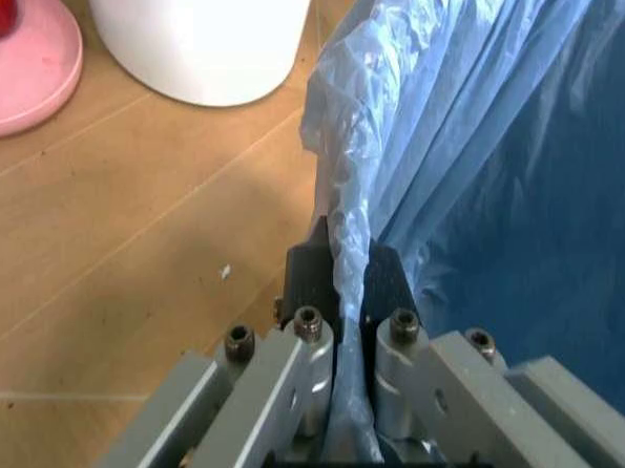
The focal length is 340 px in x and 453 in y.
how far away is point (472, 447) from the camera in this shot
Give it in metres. 0.070
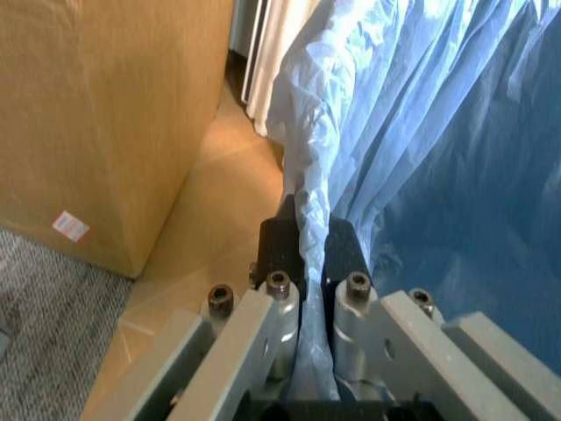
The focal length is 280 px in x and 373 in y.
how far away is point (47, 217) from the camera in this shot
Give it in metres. 0.338
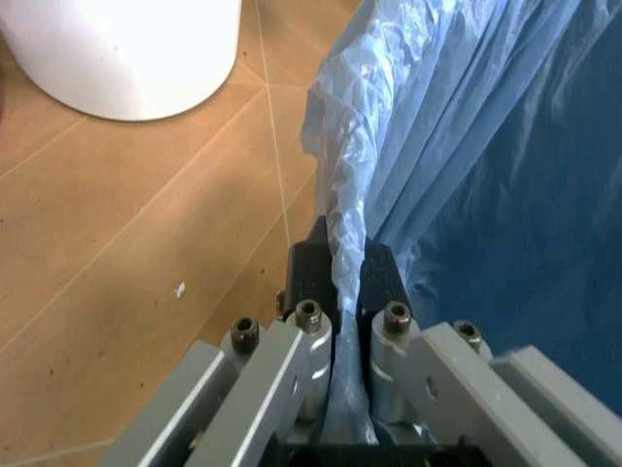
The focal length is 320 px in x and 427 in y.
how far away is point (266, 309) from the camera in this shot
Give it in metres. 0.432
